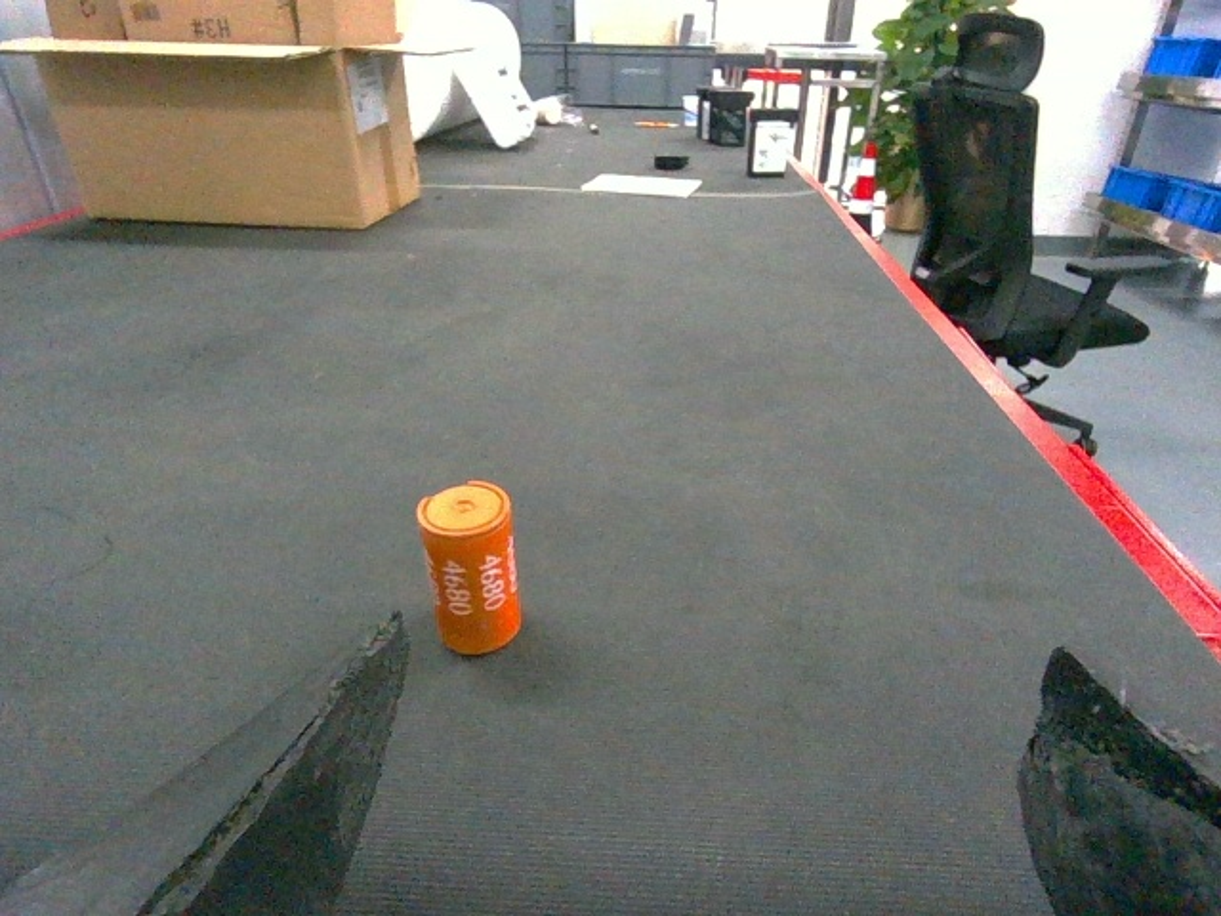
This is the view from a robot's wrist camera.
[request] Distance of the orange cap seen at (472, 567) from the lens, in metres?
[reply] 0.368 metres
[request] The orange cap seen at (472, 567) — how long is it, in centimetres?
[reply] 8.9 centimetres
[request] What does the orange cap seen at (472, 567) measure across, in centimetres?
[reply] 4.3 centimetres
